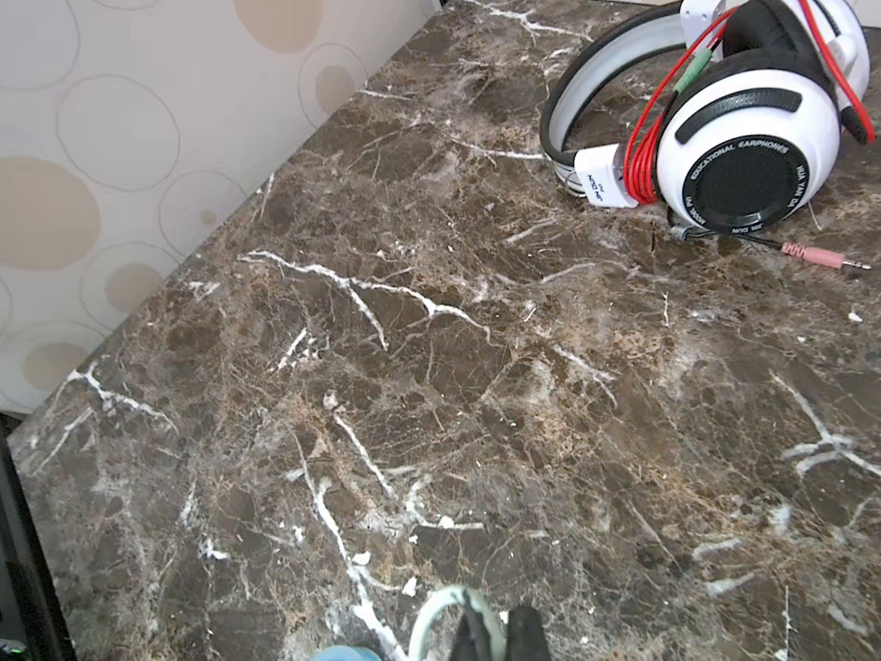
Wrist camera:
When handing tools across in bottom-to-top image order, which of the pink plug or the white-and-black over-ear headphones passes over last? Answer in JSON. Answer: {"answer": "the white-and-black over-ear headphones"}
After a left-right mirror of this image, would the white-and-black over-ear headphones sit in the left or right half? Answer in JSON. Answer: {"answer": "left"}
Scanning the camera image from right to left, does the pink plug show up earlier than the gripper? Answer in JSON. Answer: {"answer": "yes"}
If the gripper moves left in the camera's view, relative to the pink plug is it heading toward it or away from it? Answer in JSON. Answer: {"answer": "away from it"}
